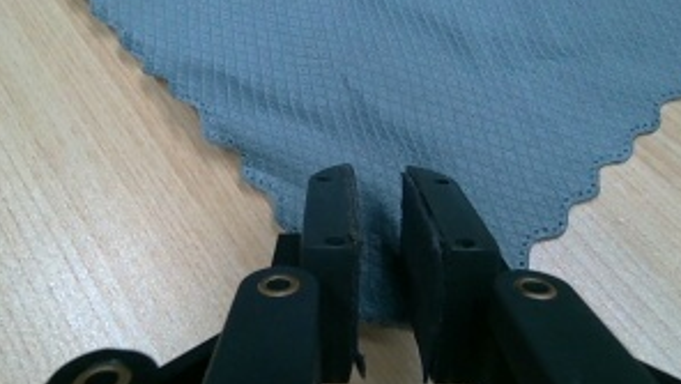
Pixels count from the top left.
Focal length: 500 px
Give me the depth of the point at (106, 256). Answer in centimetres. 11.3
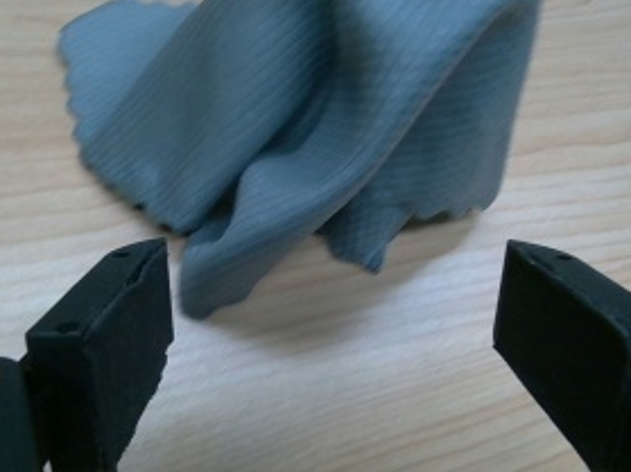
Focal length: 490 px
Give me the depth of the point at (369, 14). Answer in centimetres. 10.8
